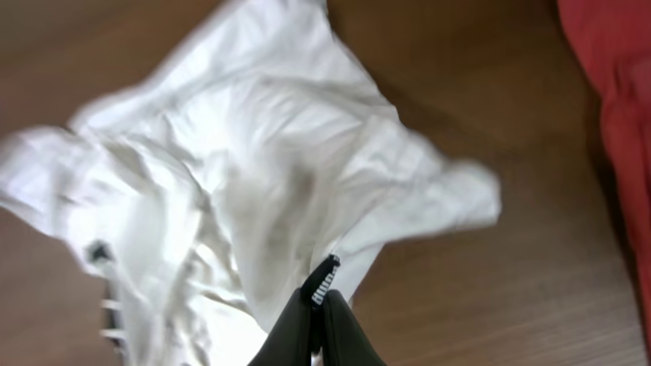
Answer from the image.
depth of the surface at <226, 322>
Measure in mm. The camera is 339 mm from the surface at <226, 322>.
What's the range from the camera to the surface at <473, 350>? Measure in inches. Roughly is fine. Looks like 13 in.
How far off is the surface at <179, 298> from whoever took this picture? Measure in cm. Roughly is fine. It's 35 cm away.
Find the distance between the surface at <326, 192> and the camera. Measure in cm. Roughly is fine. Roughly 32 cm.
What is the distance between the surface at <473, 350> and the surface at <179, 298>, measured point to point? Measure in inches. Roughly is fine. Roughly 12 in in a straight line.
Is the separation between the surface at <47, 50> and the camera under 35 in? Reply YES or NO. YES.
